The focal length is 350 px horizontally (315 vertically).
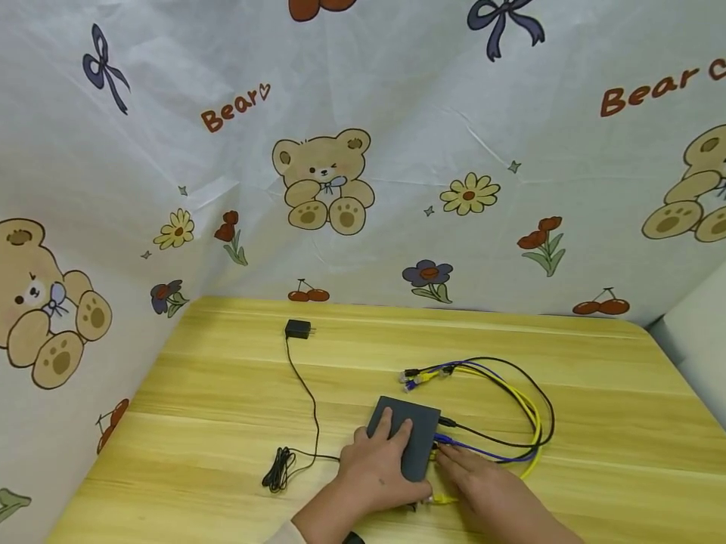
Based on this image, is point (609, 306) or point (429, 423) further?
point (609, 306)

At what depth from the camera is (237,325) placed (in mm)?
761

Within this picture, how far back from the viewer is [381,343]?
0.74 m

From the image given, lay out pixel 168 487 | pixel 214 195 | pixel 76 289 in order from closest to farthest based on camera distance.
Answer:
pixel 76 289 → pixel 168 487 → pixel 214 195

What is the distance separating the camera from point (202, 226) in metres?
0.63

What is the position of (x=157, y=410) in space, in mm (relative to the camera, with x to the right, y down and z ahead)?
(-368, 277, 599)

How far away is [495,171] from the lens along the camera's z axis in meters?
0.57

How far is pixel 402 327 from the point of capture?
76.6 centimetres

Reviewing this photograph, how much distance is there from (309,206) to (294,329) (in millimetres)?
286

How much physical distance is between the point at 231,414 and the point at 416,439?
0.31 m

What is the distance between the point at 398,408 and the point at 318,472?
16.6 cm

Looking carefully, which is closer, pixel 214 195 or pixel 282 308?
pixel 214 195

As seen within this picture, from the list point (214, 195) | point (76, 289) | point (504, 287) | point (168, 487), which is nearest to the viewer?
point (76, 289)

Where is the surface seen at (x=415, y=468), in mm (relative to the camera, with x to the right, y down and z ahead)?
(71, 301, 502)

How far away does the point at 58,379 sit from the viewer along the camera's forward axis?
0.41 metres

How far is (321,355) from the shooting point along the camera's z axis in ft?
2.33

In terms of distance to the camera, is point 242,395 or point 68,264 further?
point 242,395

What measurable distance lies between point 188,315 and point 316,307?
0.987 ft

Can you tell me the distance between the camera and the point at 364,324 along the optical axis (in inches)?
30.42

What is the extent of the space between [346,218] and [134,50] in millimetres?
413

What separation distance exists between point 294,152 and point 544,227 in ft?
1.50

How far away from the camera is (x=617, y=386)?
67.7cm

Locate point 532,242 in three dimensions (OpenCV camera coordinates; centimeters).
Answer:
(30.8, -6.0, 69.6)
